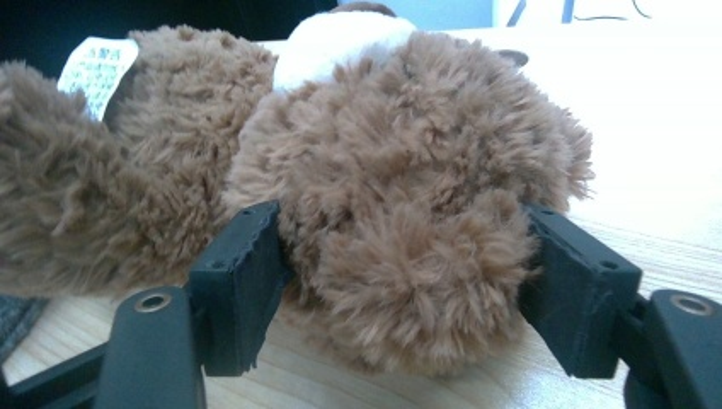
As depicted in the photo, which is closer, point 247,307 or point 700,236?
point 247,307

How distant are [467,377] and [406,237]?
9.6 cm

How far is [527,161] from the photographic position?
0.087m

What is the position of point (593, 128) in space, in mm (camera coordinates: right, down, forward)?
(154, -50, 244)

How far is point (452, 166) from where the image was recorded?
0.317 feet

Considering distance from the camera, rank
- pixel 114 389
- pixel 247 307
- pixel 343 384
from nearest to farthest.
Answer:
pixel 114 389 → pixel 247 307 → pixel 343 384

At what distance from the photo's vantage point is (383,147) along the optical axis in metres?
0.085

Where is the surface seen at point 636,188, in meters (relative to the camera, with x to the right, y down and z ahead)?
(0.150, -0.009, 0.199)

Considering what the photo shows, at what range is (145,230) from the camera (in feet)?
0.402

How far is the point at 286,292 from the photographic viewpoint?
0.093 meters

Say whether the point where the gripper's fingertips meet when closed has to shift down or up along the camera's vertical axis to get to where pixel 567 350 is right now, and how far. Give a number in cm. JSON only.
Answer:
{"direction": "down", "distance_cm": 2.3}

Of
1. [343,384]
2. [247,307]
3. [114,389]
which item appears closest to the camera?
[114,389]

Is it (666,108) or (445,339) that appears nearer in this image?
(445,339)

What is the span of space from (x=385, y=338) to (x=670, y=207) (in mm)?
186

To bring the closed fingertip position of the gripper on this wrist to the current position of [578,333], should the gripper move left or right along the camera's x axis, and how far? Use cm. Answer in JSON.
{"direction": "right", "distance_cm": 3.3}

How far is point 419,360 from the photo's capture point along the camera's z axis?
8.0 centimetres

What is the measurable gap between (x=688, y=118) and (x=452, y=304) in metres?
0.252

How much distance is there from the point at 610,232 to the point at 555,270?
0.440 ft

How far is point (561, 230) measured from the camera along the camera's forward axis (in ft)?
0.264

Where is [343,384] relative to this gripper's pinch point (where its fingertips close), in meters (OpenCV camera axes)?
(-0.016, 0.069, 0.043)

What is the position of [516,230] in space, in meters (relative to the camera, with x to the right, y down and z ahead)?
(0.035, 0.006, 0.082)

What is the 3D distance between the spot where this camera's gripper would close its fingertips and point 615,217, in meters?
0.143

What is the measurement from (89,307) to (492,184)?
0.805 feet

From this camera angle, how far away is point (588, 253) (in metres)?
0.071

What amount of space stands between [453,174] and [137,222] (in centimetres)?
11.0

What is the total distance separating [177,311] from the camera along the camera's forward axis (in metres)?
0.061
